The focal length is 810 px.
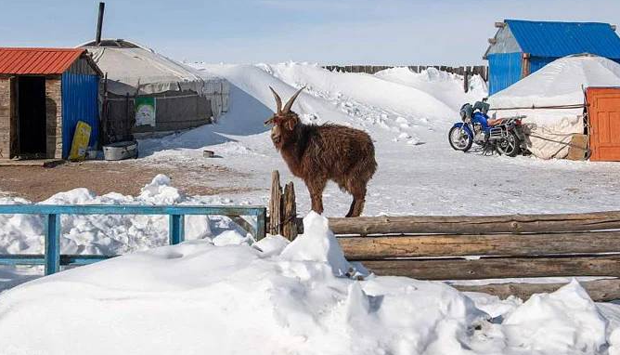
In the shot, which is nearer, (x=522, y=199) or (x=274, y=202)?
(x=274, y=202)

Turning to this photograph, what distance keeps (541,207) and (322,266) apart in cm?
795

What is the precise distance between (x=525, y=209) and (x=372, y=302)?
770 centimetres

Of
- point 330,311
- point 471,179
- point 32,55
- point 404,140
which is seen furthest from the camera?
point 404,140

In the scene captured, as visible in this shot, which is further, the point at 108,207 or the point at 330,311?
the point at 108,207

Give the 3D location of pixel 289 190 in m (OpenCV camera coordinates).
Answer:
(-0.13, 0.08, 5.21)

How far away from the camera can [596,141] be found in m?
18.0

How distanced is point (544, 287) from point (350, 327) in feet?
7.92

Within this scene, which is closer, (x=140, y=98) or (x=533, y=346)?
(x=533, y=346)

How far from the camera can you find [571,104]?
18.4 meters

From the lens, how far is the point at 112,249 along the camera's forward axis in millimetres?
7580

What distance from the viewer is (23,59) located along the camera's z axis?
17.8 m

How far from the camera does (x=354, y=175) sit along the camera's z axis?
27.8ft

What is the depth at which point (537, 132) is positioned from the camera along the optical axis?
18636 mm

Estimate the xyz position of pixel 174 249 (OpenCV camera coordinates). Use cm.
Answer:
(-70, 37, 417)

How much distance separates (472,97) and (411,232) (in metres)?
30.1

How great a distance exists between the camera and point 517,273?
524 centimetres

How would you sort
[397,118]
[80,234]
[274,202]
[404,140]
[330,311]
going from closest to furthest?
1. [330,311]
2. [274,202]
3. [80,234]
4. [404,140]
5. [397,118]

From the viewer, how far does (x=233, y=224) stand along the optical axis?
8.88 metres

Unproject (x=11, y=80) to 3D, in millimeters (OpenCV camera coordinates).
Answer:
(-6422, -2087, 17350)

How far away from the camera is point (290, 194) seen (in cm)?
519

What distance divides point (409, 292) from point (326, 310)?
47 cm

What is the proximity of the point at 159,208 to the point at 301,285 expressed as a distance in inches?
93.0
